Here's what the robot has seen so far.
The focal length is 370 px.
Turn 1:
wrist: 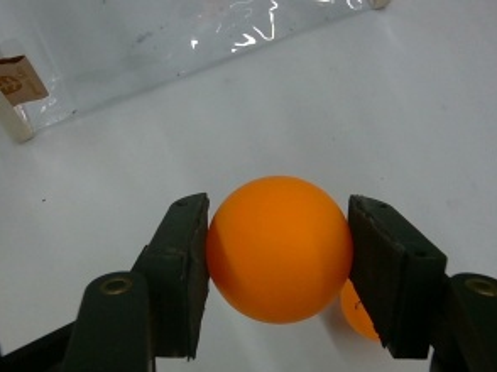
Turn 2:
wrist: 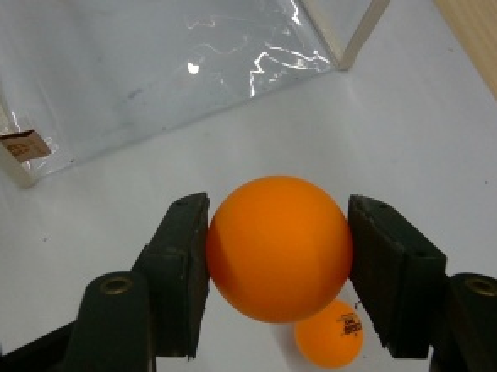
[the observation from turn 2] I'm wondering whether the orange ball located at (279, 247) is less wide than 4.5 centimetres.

Yes

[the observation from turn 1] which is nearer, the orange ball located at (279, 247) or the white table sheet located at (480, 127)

The orange ball

